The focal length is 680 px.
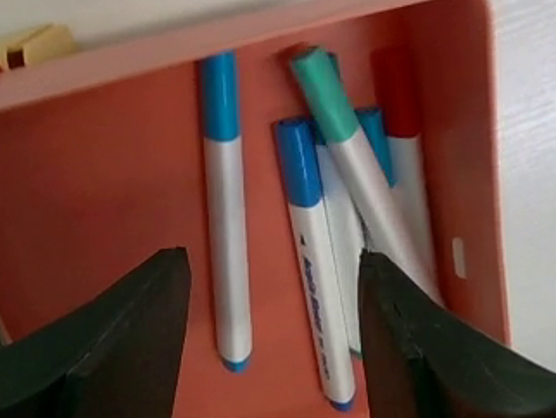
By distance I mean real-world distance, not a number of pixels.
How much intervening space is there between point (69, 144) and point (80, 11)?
8.3 centimetres

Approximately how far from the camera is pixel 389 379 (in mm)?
107

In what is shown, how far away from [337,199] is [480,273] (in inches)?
2.20

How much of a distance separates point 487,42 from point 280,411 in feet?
0.58

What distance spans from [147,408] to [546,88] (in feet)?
0.85

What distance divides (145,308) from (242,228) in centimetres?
12.8

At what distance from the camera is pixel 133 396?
0.353ft

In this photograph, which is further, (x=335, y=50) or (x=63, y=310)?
(x=63, y=310)

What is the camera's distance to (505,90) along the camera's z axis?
1.011 ft

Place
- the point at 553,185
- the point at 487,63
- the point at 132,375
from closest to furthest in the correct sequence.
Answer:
the point at 132,375 → the point at 487,63 → the point at 553,185

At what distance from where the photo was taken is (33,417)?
68mm

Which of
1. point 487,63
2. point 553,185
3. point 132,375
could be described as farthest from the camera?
point 553,185

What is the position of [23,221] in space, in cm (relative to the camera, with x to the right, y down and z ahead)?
(-8.8, 0.4, 23.7)

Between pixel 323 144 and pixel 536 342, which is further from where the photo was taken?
pixel 536 342

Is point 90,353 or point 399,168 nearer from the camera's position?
point 90,353

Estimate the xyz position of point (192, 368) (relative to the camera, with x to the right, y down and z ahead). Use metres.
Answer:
(-0.033, 0.062, 0.267)

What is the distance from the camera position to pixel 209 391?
0.27m

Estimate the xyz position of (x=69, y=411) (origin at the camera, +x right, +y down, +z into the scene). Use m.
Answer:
(-0.024, 0.023, 0.079)

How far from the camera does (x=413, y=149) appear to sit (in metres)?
0.23

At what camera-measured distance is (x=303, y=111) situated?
0.23 meters

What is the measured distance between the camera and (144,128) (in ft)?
0.75

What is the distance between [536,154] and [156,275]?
0.25 metres

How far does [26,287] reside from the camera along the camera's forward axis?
24.5 centimetres
